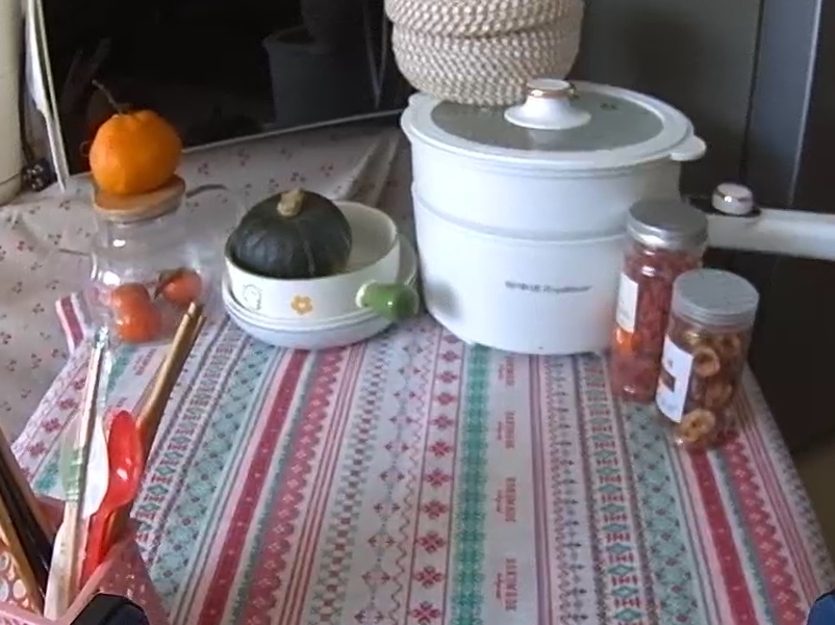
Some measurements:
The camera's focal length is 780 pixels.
comparing the squash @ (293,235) and the basket @ (483,24), the one that's actually smaller is the squash.
Compared with the squash, the basket @ (483,24) sits to the right in the photo.
In image terms, the vertical direction the squash must move to reach the basket @ (483,24) is up.
